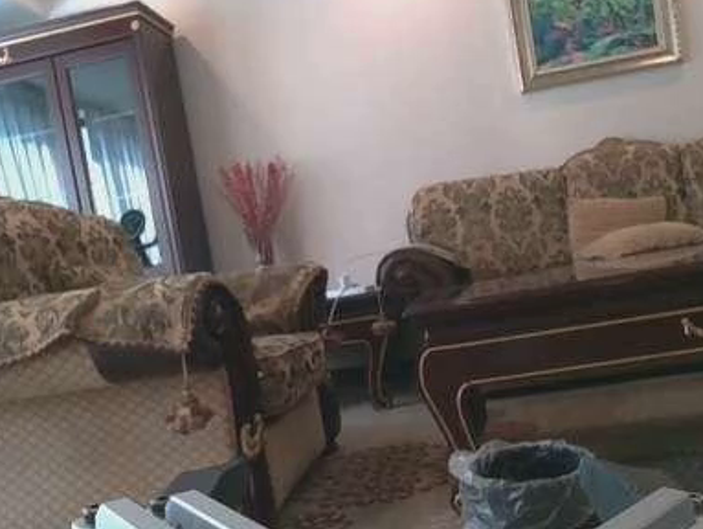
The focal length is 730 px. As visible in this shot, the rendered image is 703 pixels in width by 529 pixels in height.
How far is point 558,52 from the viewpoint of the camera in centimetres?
367.4

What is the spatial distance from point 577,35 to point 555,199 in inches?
35.00

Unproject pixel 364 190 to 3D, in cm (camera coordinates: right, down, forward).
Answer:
(7.0, -38.7, 386.0)

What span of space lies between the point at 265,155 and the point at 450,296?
7.358ft

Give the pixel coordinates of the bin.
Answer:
[531,483]

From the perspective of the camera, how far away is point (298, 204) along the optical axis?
3920 mm

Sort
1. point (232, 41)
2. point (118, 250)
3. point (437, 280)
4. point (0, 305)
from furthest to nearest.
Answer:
point (232, 41) → point (437, 280) → point (118, 250) → point (0, 305)

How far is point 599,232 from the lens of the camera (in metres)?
3.227

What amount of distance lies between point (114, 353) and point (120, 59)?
251.4 centimetres

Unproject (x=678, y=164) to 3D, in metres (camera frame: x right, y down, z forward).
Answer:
(1.521, -0.464, 3.349)

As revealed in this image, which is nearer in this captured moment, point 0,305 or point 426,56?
point 0,305

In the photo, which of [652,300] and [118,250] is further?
[118,250]

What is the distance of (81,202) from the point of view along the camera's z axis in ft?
11.940

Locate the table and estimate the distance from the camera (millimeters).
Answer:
(669, 316), 1601 millimeters

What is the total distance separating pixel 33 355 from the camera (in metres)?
1.529

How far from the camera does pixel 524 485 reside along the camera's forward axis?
42.10 inches

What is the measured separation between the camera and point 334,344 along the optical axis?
2868 mm

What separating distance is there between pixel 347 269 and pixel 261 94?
1.040 m

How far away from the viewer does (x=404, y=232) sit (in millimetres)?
3823
